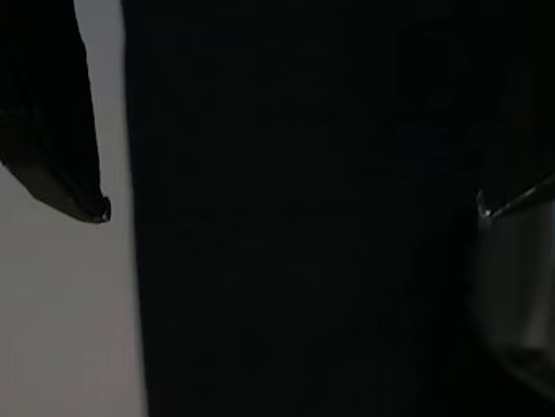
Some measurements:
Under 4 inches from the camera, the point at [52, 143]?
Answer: Yep.
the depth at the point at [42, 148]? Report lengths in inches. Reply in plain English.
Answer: The picture puts the point at [42, 148] at a depth of 3 inches.
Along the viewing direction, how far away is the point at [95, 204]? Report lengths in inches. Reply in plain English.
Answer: Seen from the camera, the point at [95, 204] lies at a depth of 4 inches.
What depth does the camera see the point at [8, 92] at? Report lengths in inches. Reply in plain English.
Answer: In this image, the depth of the point at [8, 92] is roughly 3 inches.
